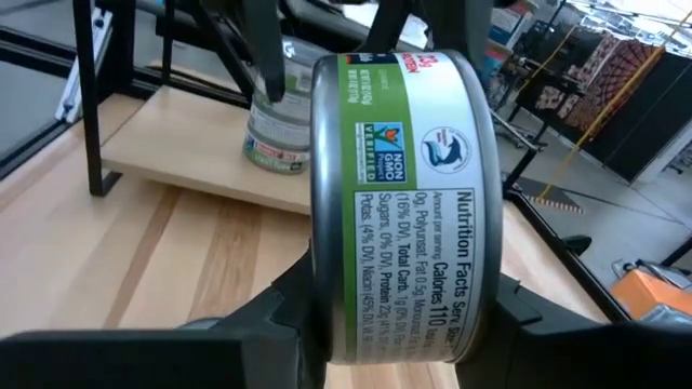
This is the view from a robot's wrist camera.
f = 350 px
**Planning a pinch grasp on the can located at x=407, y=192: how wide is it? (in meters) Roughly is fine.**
0.04 m

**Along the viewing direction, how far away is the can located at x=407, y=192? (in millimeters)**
65 mm

